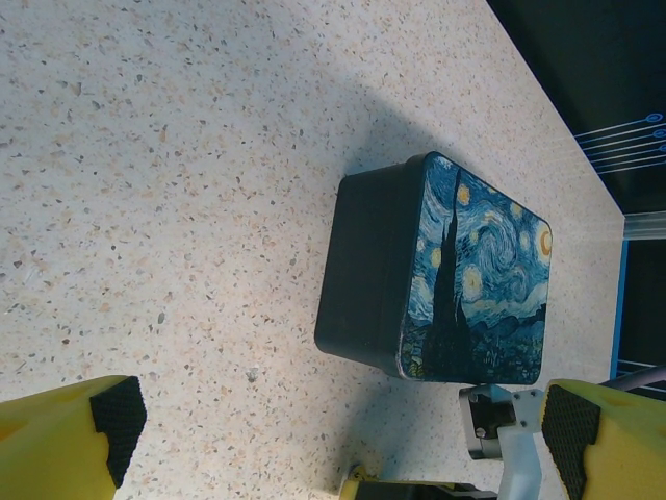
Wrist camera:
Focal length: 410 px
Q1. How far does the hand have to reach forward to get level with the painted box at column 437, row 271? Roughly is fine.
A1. The painted box at column 437, row 271 lies ahead of the gripper tips, along the gripper axis, by 13 centimetres.

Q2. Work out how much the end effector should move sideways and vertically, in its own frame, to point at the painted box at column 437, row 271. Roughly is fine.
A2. In the gripper's frame, pointing the fingers straight at the painted box at column 437, row 271 calls for a shift of 6 centimetres to the right and 4 centimetres down.

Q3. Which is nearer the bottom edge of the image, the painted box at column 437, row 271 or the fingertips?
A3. The fingertips are nearer the bottom of the image than the painted box at column 437, row 271.

